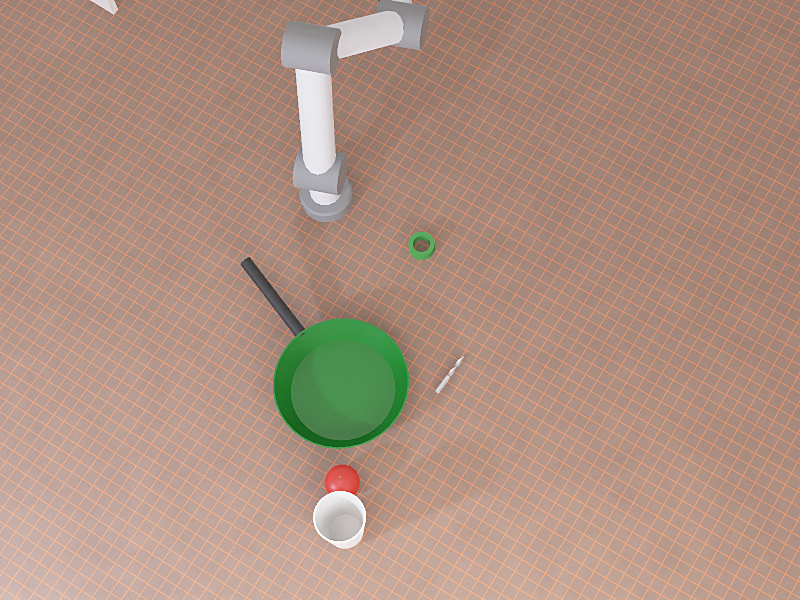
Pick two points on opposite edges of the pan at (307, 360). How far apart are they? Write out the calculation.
Physical span ≈ 19.2 cm
Edge pixels: (279, 413), (330, 319)
Span in pixels = √((330 − 279)² + (413 − 319)²) = 107 px
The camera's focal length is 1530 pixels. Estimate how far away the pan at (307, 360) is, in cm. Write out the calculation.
Distance from the camera = focal length × physical span ÷ span in pixels = 1530 × 19.2 ÷ 107 = 274.5 cm
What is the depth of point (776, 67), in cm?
289.8
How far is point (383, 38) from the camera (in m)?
2.566
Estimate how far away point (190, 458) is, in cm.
269.2
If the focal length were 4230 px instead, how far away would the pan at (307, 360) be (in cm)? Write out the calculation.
Distance from the camera = focal length × physical span ÷ span in pixels = 4230 × 19.2 ÷ 107 = 759.0 cm
